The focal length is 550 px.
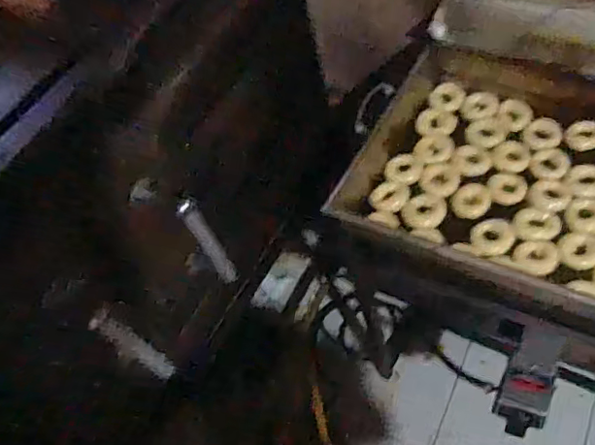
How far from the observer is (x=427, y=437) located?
58.20 inches

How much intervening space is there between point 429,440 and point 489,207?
80.5cm

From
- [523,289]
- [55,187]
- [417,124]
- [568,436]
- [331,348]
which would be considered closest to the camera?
[55,187]

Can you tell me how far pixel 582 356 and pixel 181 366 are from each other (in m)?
0.771

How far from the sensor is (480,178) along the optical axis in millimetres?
1029

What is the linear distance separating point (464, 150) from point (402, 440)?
0.890 metres

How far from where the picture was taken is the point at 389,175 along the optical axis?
1.092 meters

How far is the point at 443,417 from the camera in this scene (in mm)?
1486

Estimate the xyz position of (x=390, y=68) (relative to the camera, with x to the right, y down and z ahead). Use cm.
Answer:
(21.4, -34.3, 127.0)

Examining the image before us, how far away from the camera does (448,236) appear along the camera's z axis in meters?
0.983

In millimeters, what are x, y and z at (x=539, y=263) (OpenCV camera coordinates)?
(414, 68, 893)

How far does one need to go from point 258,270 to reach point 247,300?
71 millimetres

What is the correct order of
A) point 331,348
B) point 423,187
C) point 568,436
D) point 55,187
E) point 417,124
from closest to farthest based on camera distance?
point 55,187 < point 423,187 < point 417,124 < point 568,436 < point 331,348

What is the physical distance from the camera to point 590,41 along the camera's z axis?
1.078m

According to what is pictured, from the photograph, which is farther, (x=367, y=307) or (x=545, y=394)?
(x=367, y=307)

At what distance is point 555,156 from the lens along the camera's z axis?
3.348 ft

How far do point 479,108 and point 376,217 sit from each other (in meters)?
0.351

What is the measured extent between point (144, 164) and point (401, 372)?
101.4cm

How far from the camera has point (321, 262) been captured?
5.595 feet

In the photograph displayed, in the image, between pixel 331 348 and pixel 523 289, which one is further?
pixel 331 348

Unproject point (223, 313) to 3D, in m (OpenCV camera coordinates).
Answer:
(-0.142, 0.187, 1.157)

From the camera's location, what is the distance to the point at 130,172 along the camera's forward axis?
873 mm
